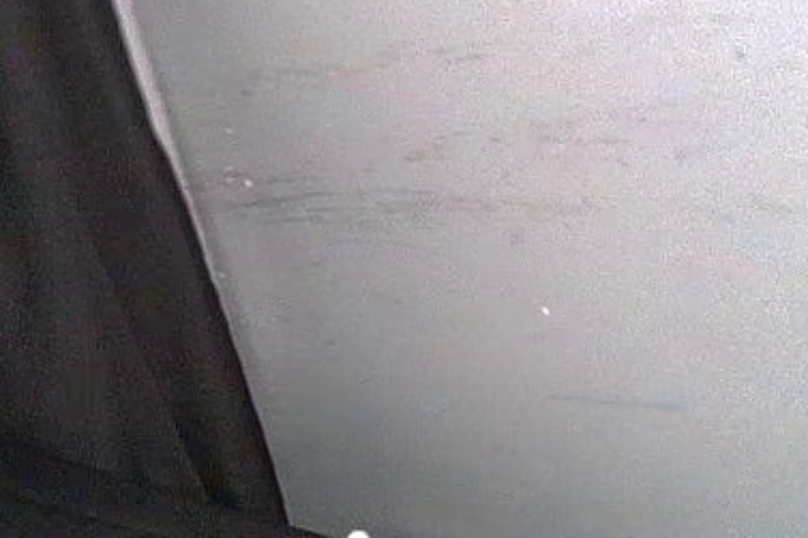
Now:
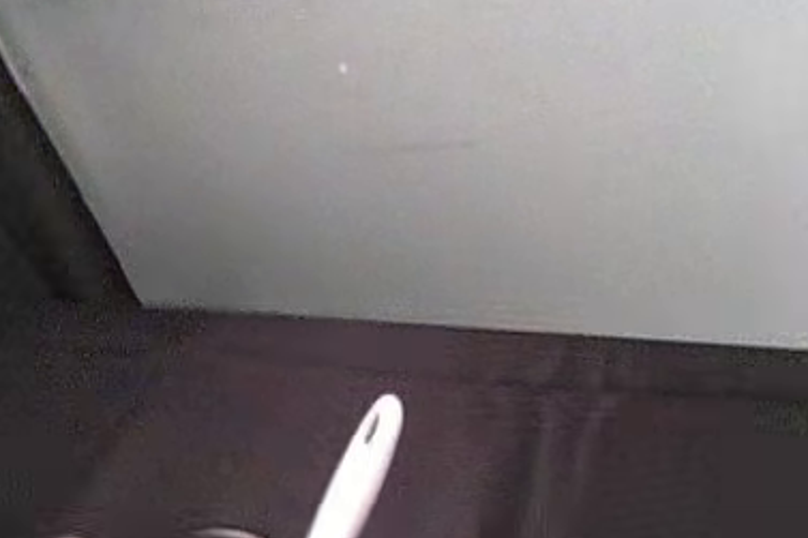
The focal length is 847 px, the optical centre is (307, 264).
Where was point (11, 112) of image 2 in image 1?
[200, 301]
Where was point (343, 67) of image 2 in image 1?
[546, 311]
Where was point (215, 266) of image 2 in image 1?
[370, 483]
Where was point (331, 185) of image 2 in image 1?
[511, 424]
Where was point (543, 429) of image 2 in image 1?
out of view
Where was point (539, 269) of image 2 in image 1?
out of view
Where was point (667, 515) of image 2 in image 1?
out of view
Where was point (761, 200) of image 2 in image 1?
out of view
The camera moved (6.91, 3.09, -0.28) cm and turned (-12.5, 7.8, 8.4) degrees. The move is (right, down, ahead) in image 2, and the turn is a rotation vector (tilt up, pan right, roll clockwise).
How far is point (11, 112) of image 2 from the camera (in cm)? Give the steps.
Match in image 1: (200, 301)
Lens distortion: small
Corrected for the turn = (200, 301) rotated by (12.5, -7.8, -8.4) degrees = (71, 138)
Shift in x = 71 - 11 = 60 px
Pixels from centre = 71 - 307 = -236 px
Depth = (focal length · move right - pixels from centre · move ahead) / shift = (847 · 6.91 - (-236) · (-0.28)) / 60 = (5852.77 - 66.08) / 60 = 5786.69 / 60 = 96.4 cm
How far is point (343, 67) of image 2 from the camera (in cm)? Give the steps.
Match in image 1: (546, 311)
Lens distortion: small
Corrected for the turn = (546, 311) rotated by (12.5, -7.8, -8.4) degrees = (419, 100)
Shift in x = 419 - 343 = 76 px
Pixels from centre = 419 - 307 = 112 px
Depth = (focal length · move right - pixels from centre · move ahead) / shift = (847 · 6.91 - 112 · (-0.28)) / 76 = (5852.77 - (-31.36)) / 76 = 5884.13 / 76 = 77.4 cm
